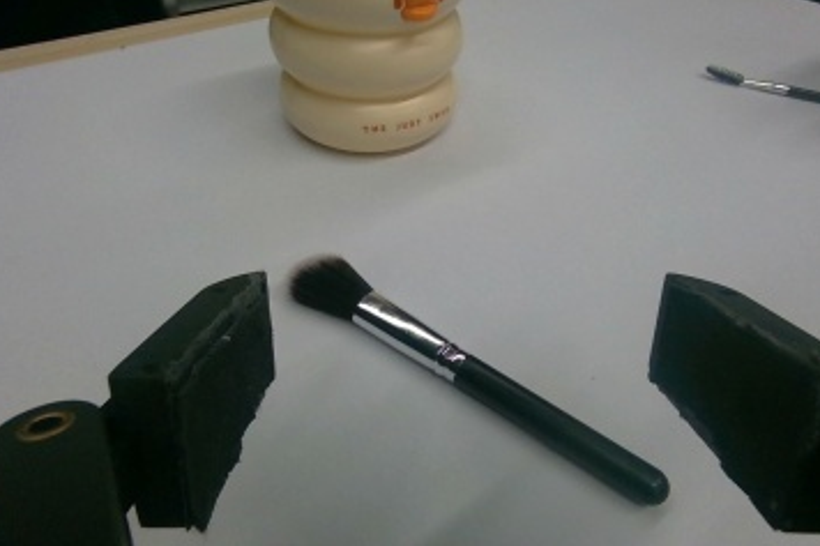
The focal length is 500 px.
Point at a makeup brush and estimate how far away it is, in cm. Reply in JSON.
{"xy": [328, 286], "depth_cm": 20.5}
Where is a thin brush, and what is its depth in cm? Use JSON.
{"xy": [729, 77], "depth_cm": 36.7}
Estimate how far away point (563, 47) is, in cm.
40.1
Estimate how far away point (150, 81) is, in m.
0.328
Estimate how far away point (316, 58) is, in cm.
23.6
